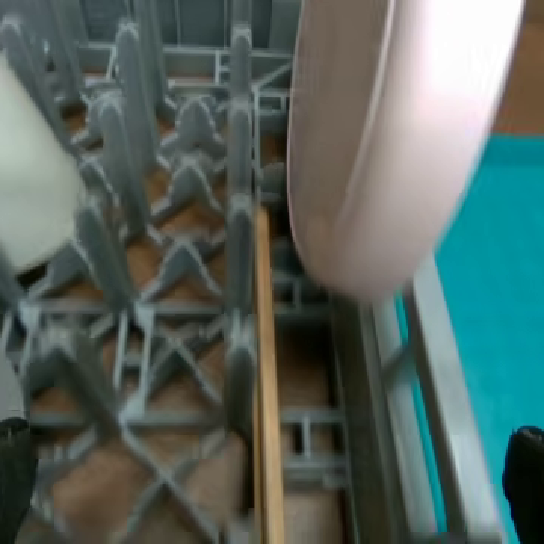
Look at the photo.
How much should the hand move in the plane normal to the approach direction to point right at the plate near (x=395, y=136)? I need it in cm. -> Move the gripper 2.9 centimetres right and 5.1 centimetres up.
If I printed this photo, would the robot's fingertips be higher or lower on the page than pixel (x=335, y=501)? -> In the photo, the robot's fingertips appear higher than pixel (x=335, y=501).
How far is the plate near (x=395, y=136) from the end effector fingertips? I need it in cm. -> Close to 7.5 centimetres.
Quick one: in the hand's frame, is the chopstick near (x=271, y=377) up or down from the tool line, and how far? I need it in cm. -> It's 5.0 centimetres down in the gripper's frame.
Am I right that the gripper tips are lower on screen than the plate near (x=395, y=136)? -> Yes.
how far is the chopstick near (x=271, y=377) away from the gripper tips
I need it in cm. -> Around 10.0 centimetres, I'd say.
